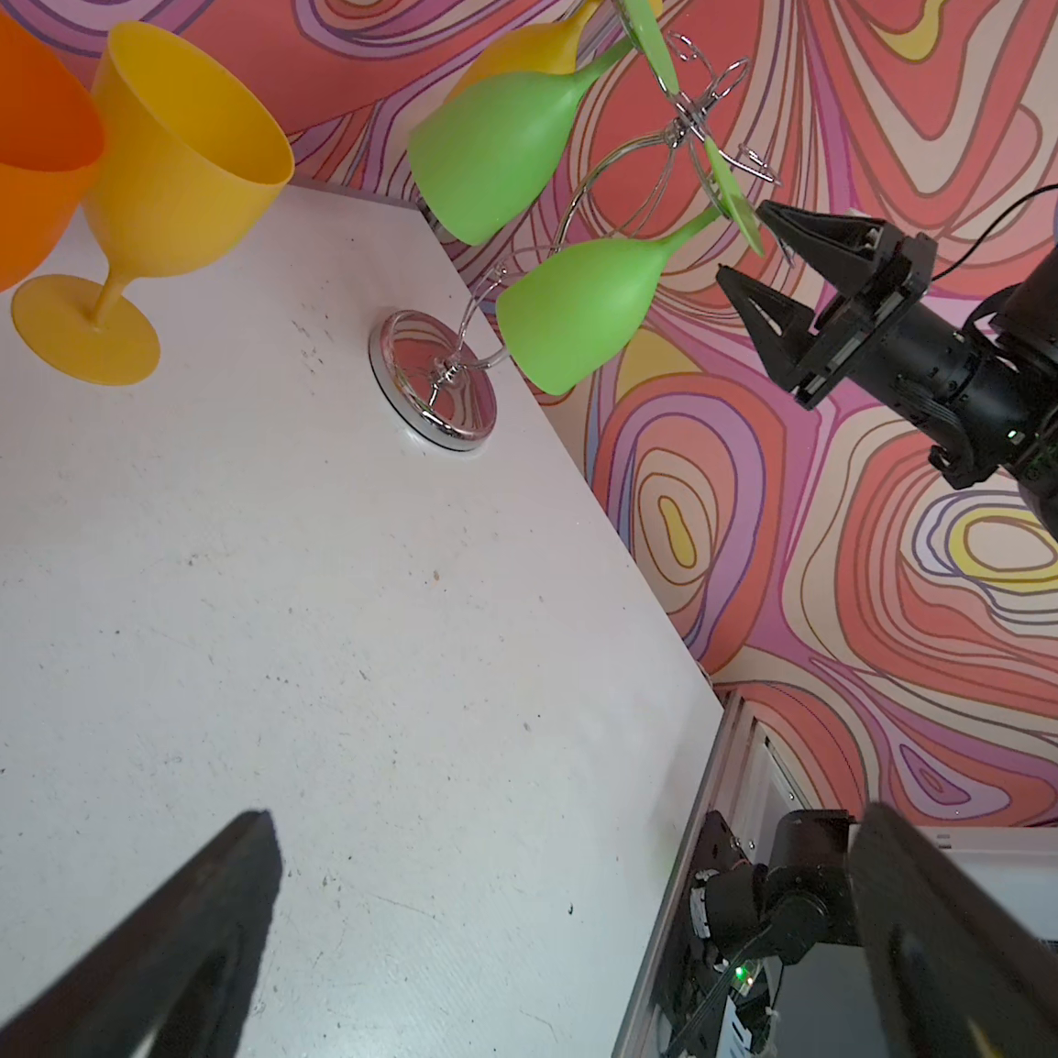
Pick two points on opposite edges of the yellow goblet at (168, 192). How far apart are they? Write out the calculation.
Real size ≈ 18.4 cm
Opposite edges: (99, 383), (216, 63)
Size in pixels = sqrt((216 - 99)^2 + (383 - 63)^2) = 341 px
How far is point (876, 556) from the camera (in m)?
0.704
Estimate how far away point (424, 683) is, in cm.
44.4
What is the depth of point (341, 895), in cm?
33.7
